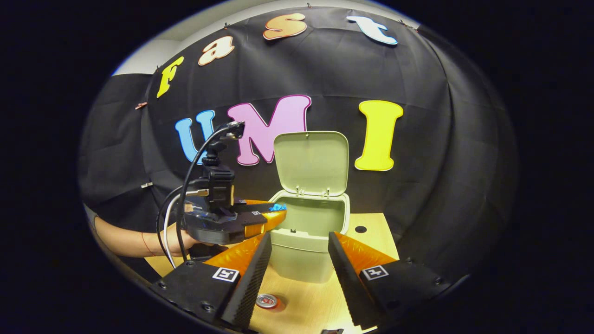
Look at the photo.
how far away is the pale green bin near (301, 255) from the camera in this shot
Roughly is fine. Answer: From where the picture was taken, the pale green bin near (301, 255) is about 0.26 metres away.
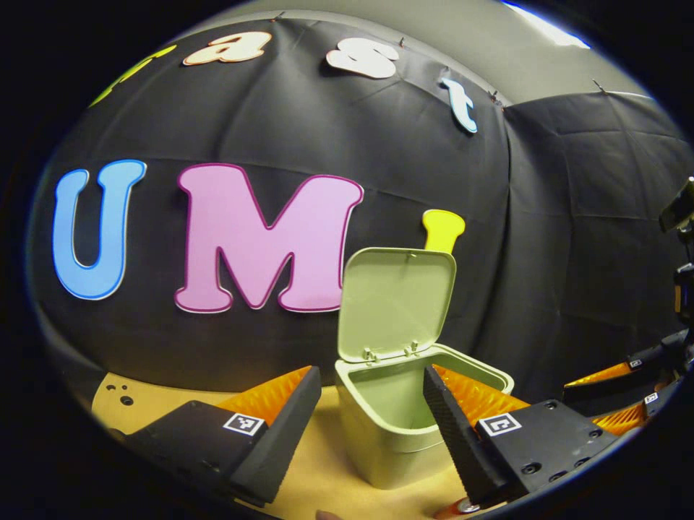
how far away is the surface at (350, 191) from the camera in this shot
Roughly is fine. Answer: From where the picture was taken, the surface at (350, 191) is about 0.47 metres away.
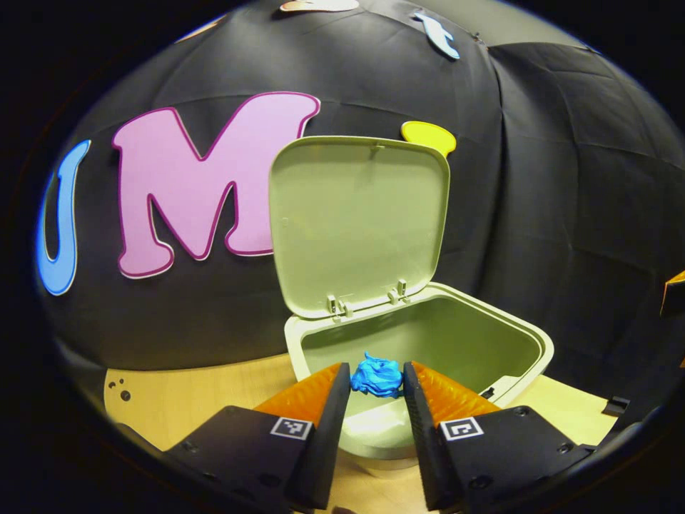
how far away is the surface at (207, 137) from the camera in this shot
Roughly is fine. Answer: From where the picture was taken, the surface at (207, 137) is about 0.26 metres away.
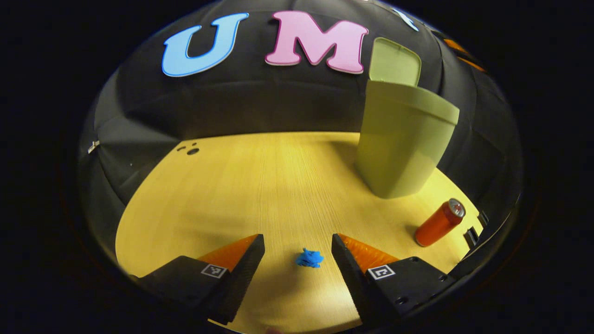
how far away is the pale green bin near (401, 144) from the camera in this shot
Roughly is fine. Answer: From where the picture was taken, the pale green bin near (401, 144) is about 0.23 metres away.
